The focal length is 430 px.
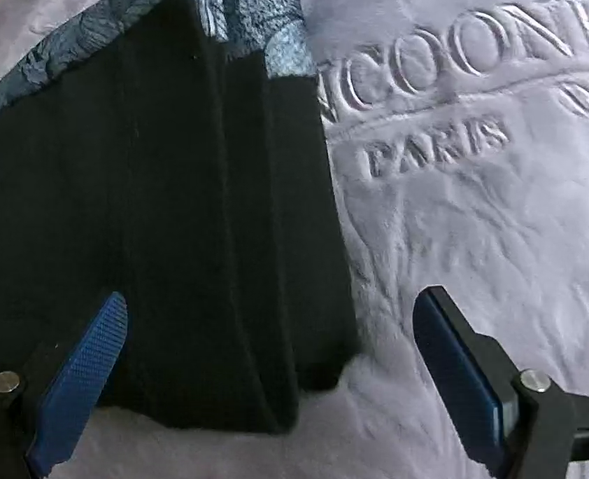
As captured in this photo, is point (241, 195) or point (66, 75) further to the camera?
point (66, 75)

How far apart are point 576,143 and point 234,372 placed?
0.461ft

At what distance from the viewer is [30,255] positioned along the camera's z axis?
0.20 metres

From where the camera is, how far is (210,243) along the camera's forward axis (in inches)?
5.30

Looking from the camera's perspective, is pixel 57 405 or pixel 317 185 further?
pixel 317 185

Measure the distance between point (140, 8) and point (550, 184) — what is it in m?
0.17

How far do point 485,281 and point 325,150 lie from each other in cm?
7.7

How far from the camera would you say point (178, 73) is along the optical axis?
0.461 ft

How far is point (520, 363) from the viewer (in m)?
0.13

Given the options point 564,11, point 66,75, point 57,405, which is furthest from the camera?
point 66,75

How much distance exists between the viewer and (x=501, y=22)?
13.6 centimetres

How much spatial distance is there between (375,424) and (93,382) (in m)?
0.11

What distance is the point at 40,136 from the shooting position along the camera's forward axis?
0.625 feet

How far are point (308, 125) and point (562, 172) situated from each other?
0.316 feet

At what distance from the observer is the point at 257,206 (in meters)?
0.14

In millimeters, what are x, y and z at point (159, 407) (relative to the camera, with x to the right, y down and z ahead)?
(-48, 63, 144)

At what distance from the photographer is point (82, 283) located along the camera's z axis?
0.585 feet

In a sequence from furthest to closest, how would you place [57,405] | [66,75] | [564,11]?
[66,75] > [564,11] > [57,405]

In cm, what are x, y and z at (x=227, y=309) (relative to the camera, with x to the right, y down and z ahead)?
(-2.0, 2.2, 13.1)

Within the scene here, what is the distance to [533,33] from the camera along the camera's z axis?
0.13 metres

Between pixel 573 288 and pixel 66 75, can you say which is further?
pixel 66 75

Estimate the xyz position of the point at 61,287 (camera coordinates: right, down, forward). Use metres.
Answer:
(-0.112, 0.026, 0.186)

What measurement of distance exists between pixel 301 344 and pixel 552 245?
0.310 feet
